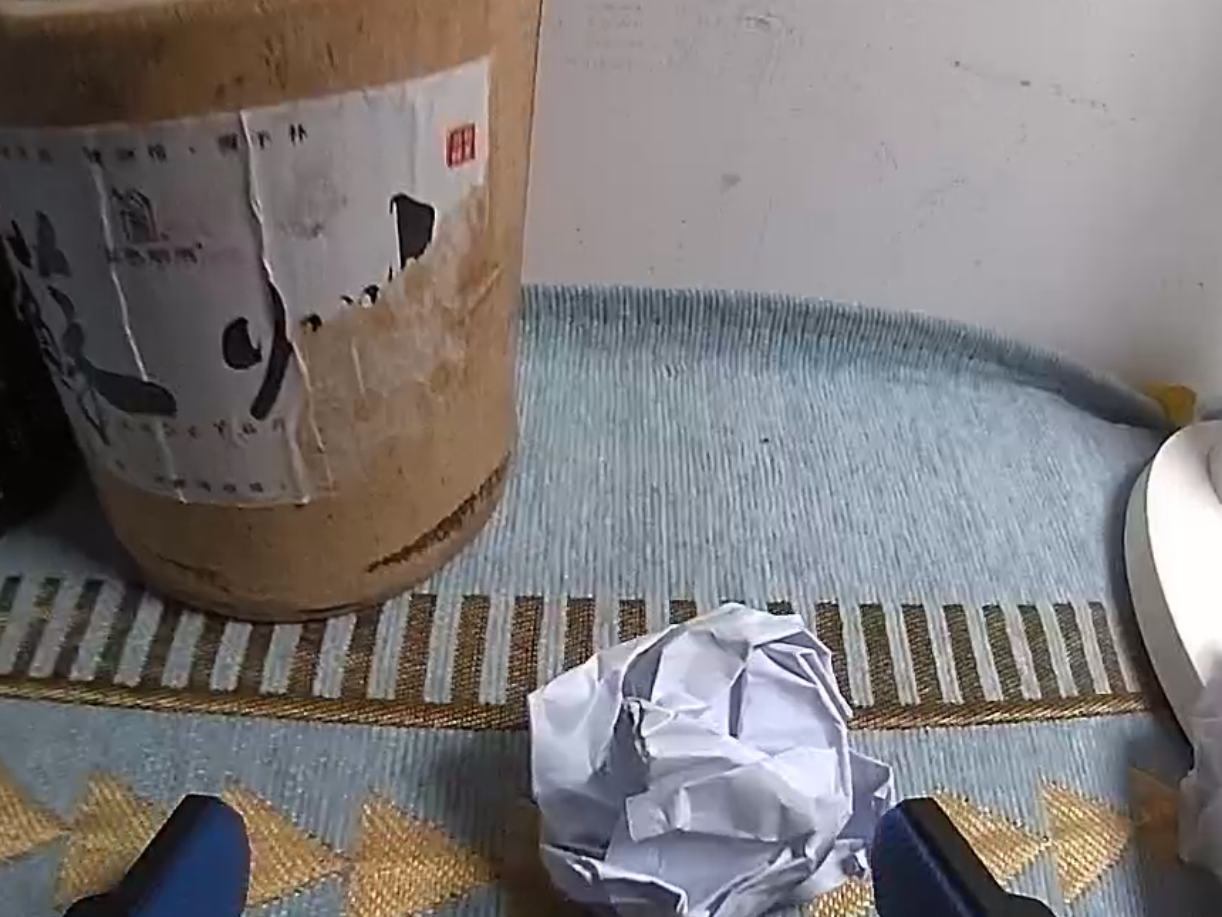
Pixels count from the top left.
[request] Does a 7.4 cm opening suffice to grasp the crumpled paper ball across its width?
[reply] yes
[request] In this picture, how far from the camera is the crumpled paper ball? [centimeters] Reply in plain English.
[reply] From the look of it, the crumpled paper ball is 10.8 cm from the camera.
